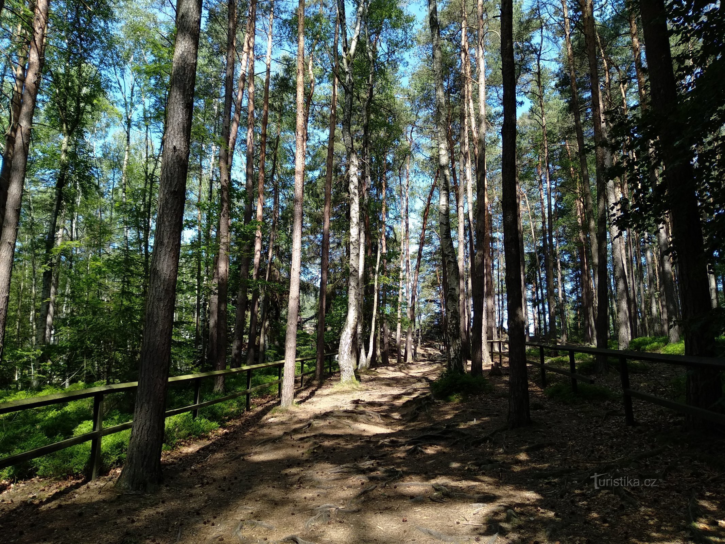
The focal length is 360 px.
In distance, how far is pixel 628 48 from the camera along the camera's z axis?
1742cm

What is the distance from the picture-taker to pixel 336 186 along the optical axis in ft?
67.5

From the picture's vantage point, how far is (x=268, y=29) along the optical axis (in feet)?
56.0

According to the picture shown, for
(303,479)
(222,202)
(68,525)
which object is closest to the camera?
(68,525)

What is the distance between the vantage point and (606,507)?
3246 millimetres

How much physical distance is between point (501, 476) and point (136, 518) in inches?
156

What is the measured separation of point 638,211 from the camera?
16.9ft

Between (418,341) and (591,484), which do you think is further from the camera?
(418,341)

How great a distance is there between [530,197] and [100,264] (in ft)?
106

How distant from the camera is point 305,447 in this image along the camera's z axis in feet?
21.1

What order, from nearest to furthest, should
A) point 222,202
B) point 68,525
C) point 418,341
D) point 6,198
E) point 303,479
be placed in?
point 68,525
point 303,479
point 6,198
point 222,202
point 418,341

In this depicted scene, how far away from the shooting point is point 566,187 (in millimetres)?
22672

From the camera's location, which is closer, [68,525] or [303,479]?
[68,525]

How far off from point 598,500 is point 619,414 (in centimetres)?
321

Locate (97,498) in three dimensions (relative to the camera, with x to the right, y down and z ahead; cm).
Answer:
(-295, 252, 405)

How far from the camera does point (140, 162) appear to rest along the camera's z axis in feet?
88.6

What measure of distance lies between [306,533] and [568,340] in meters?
32.9

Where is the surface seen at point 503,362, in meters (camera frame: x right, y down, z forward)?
(6.28, 4.04, 16.27)

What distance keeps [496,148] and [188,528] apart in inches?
1037

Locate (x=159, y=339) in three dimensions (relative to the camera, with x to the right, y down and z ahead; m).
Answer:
(-2.56, 0.85, 4.60)

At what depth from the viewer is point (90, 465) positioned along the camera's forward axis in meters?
4.56

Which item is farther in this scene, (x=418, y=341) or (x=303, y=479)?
(x=418, y=341)

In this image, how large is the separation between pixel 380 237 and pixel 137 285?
13.7 metres
